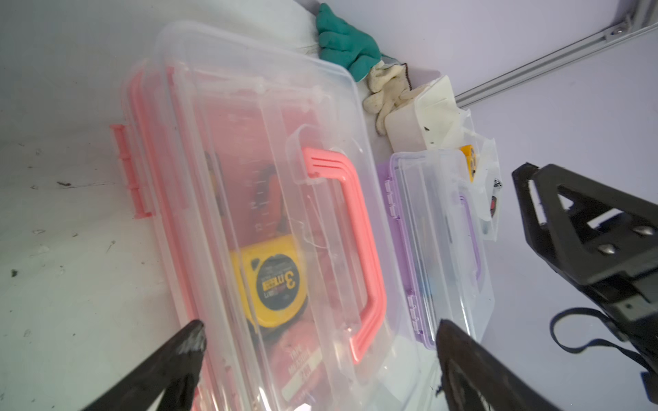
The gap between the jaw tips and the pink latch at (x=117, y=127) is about 205 mm.
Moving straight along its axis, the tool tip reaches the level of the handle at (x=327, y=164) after 69 mm.
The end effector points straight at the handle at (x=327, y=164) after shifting 2 mm to the right and 45 mm up.
